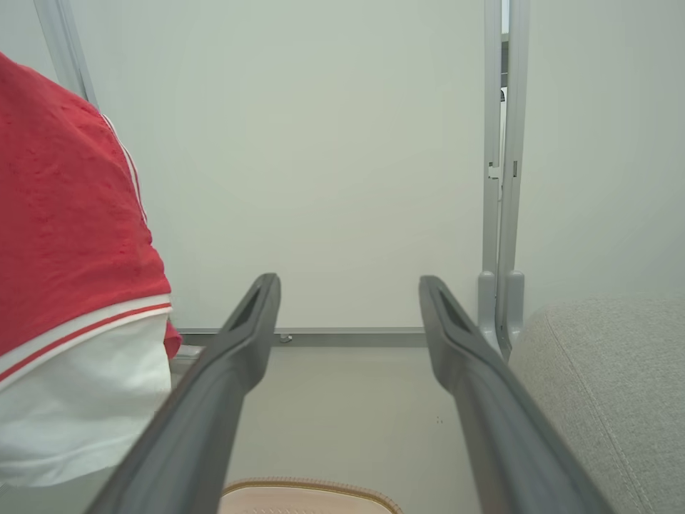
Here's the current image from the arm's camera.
**Question:** Depth-wise, the spot at x=567, y=395 or the spot at x=164, y=62: which comes first?
**Answer:** the spot at x=567, y=395

**Question:** Need depth of the spot at x=657, y=351 from the camera. Round it.
**Answer:** 14 inches

**Question:** Let me know the depth of the spot at x=242, y=43. Round it.
**Answer:** 31 inches

**Question:** The spot at x=513, y=51 or the spot at x=260, y=223, farther from camera?
**Answer:** the spot at x=260, y=223

**Question:** From the camera, how far is the spot at x=490, y=315? Round it.
**Answer:** 35 inches

**Question:** The spot at x=242, y=43 from the spot at x=164, y=62, distance? Round it.
**Answer:** 8 inches

